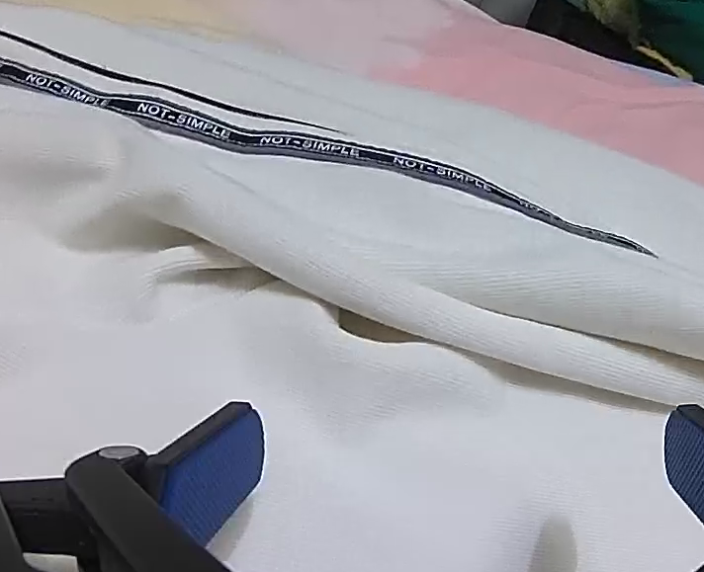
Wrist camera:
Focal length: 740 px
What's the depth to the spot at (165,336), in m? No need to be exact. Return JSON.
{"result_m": 0.22}
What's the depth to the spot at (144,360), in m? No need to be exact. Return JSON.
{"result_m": 0.22}
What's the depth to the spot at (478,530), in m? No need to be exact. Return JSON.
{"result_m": 0.19}
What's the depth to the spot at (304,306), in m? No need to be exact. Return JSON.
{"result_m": 0.24}
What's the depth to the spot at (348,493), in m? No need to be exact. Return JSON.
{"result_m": 0.20}
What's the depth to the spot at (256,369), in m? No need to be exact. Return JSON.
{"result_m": 0.22}
